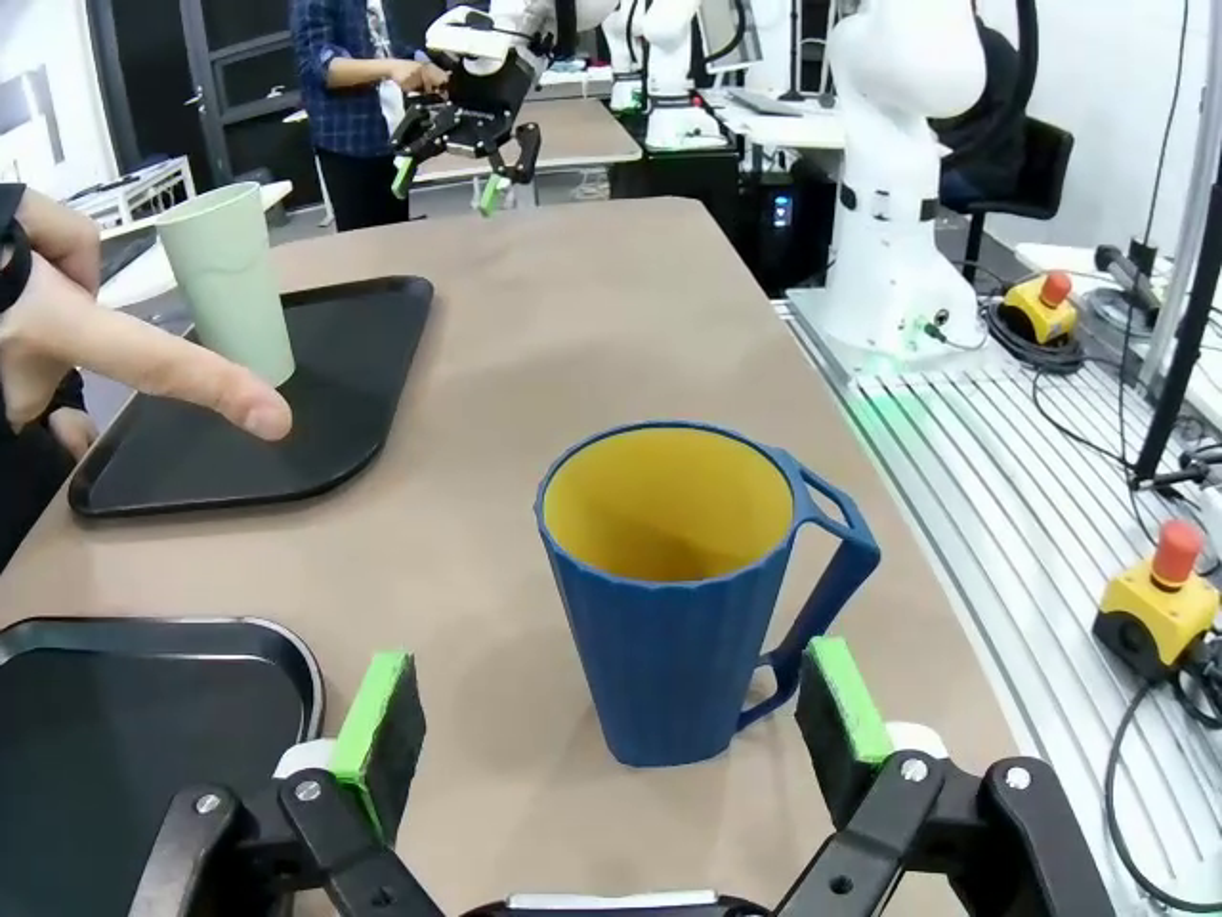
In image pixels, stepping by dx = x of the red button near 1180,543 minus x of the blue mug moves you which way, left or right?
Right.
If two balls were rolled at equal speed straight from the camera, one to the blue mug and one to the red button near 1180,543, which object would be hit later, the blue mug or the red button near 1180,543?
The red button.
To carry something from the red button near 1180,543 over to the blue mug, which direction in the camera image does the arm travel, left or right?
Left.
